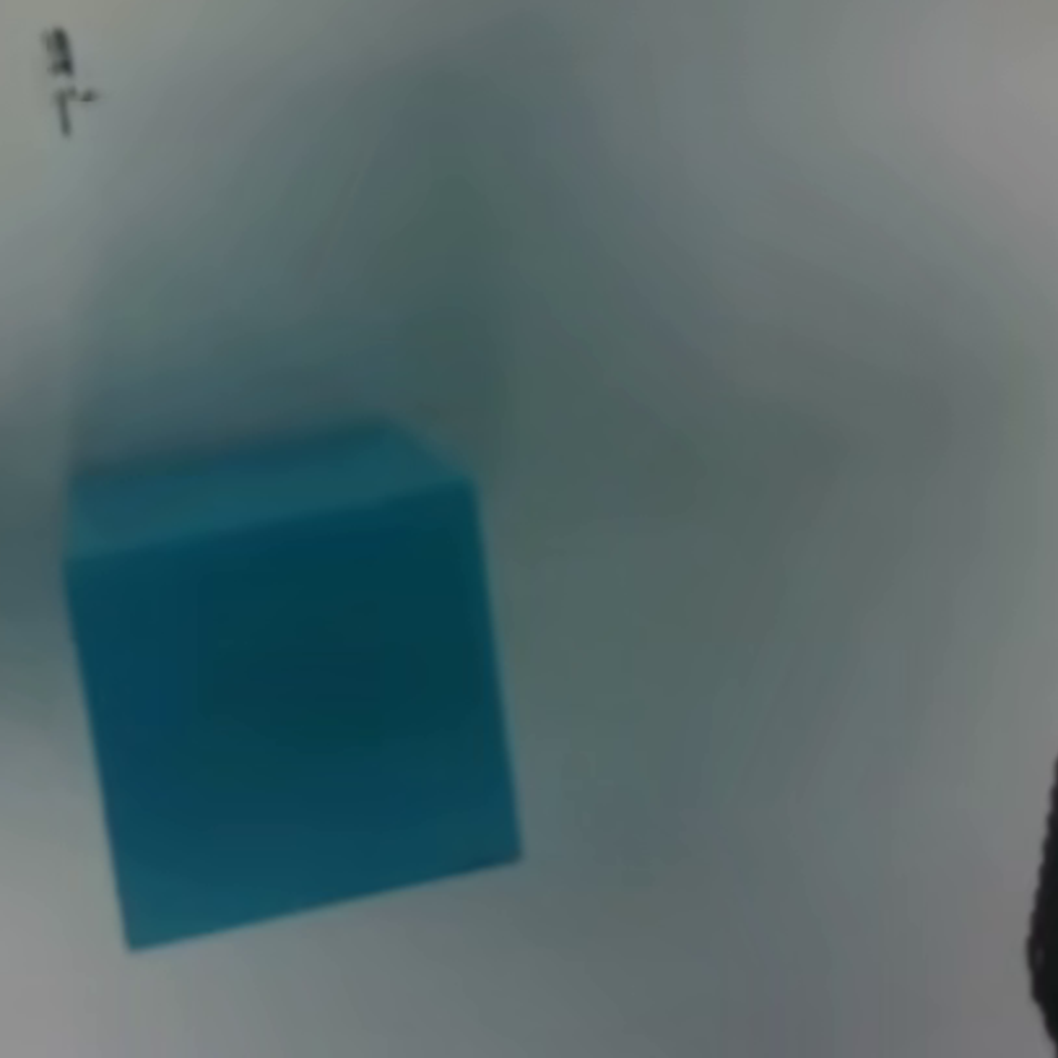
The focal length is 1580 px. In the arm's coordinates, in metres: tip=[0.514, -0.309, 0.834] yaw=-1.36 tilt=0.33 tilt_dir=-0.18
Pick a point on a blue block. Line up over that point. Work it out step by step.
Blue block: pixel (289, 671)
Spot straight below the gripper: (352, 709)
Error right in the picture ~ -0.006 m
Error up in the picture ~ 0.003 m
Picture right, in the arm's axes = (cos(yaw), sin(yaw)) = (cos(-1.36), sin(-1.36)) = (0.209, -0.978)
Picture up, in the arm's axes = (-sin(yaw), cos(yaw)) = (0.978, 0.209)
Move = error right * picture right + error up * picture up = -0.006 * (0.209, -0.978) + 0.003 * (0.978, 0.209) = (0.002, 0.006) m
Goal = tip + move = (0.514, -0.309) + (0.002, 0.006) = (0.516, -0.303) m
Distance to move = sqrt(0.002**2 + 0.006**2) = 0.006 m
Already lined up (within 0.02 m)? 0.006 < 0.02, so yes
